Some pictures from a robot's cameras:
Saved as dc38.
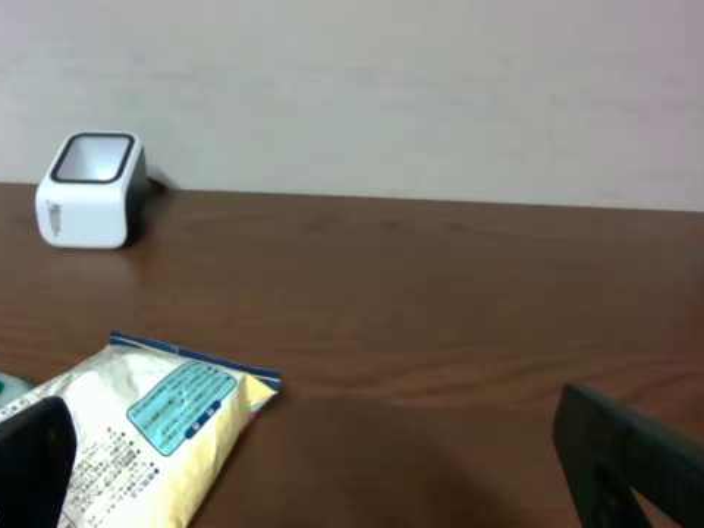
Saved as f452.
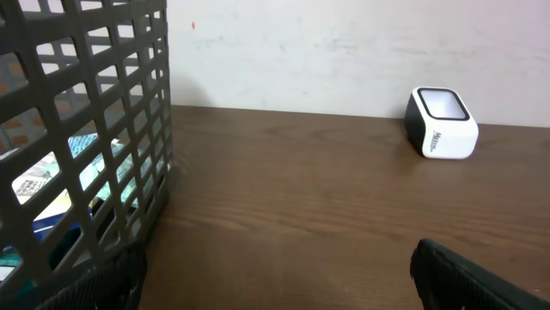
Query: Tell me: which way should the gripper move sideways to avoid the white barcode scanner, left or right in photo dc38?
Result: Right
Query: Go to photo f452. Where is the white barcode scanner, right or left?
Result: Right
